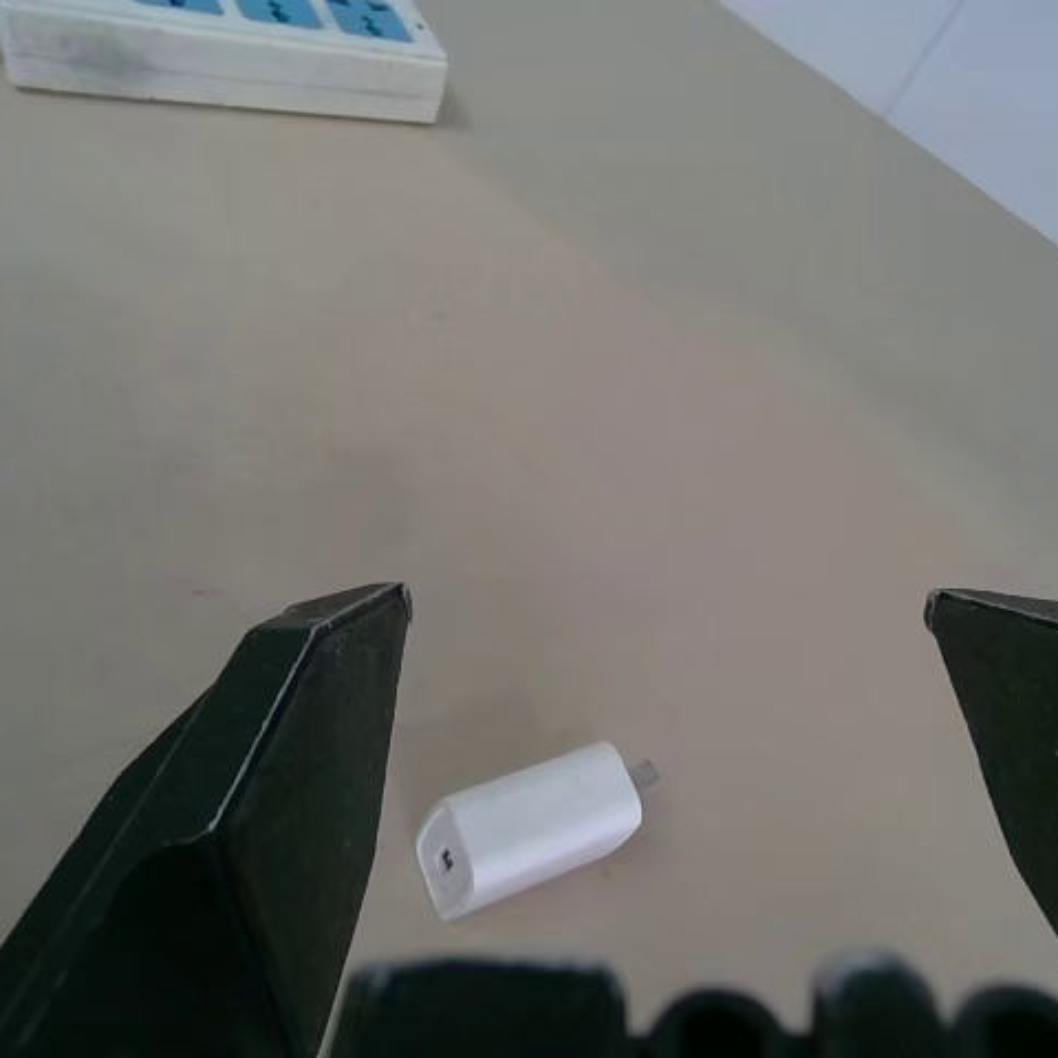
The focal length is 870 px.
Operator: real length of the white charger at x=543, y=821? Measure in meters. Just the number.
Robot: 0.069
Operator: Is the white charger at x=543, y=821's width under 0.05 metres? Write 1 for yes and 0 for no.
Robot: 1
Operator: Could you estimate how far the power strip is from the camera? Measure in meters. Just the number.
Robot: 0.367
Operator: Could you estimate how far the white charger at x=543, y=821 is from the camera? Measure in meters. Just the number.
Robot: 0.206
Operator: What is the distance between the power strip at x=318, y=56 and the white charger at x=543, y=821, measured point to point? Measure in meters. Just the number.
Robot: 0.332
